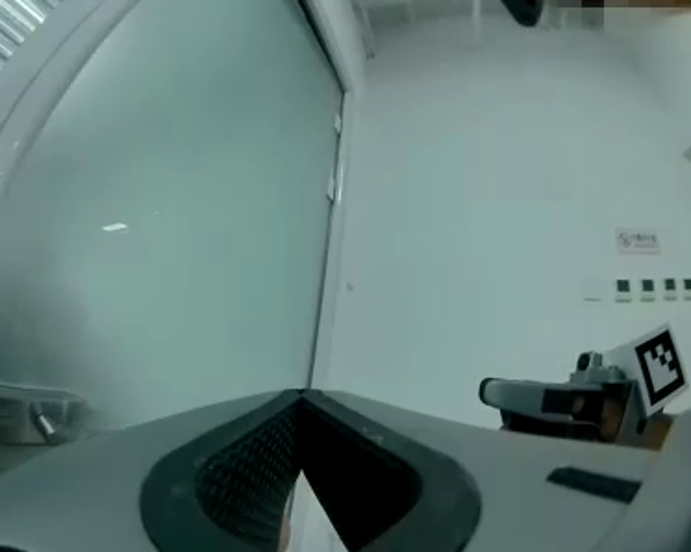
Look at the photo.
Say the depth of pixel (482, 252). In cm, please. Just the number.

112.5

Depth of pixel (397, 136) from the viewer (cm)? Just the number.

138.8

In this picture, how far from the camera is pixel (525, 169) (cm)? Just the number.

117.9

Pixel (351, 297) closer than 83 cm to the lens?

no

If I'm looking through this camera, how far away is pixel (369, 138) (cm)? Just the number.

142.4

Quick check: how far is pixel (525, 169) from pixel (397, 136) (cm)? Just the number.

64.7

